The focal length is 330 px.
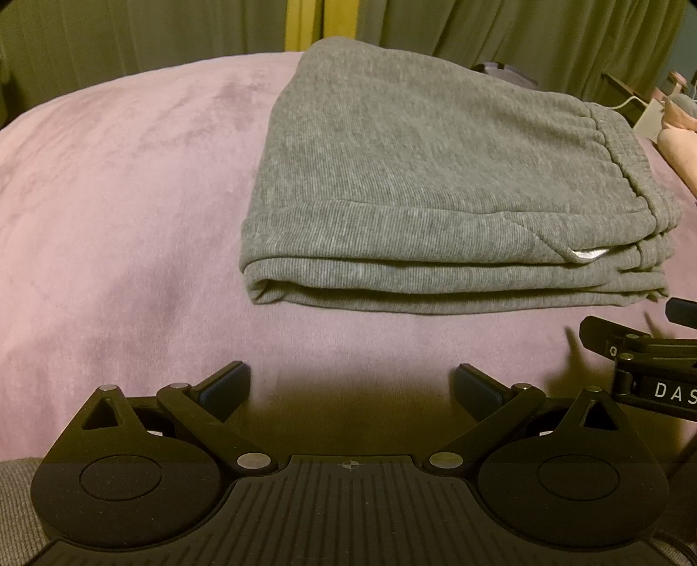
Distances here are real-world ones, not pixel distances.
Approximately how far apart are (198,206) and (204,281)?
2.38 inches

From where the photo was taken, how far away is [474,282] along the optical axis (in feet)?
0.48

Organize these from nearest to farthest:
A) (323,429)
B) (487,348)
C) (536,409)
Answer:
(536,409)
(323,429)
(487,348)

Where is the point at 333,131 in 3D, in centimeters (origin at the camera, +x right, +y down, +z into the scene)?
(-1.1, -8.8, 16.6)

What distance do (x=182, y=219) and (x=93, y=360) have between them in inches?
4.10

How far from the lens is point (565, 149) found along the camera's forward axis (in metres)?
0.19

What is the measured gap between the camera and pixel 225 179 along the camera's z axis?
0.685 ft

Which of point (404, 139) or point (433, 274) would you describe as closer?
point (433, 274)

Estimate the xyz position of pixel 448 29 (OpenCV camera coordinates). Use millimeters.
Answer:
(341, -937, 857)

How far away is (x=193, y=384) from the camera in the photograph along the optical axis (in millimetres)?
138

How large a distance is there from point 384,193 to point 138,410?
12.9 cm

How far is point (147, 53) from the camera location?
0.75 metres

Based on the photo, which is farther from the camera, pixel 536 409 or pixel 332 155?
pixel 332 155

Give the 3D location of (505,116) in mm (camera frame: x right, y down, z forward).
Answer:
(115, -131, 202)

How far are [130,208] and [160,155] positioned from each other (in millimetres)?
62

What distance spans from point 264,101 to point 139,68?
3.522 feet

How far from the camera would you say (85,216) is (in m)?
0.18

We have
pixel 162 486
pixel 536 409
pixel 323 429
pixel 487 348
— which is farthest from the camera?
pixel 487 348

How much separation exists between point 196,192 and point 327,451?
183 mm

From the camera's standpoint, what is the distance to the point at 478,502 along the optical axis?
0.156ft

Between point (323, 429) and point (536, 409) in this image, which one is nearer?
point (536, 409)

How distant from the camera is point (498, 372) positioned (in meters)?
0.16

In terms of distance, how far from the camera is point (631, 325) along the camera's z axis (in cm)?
17.8
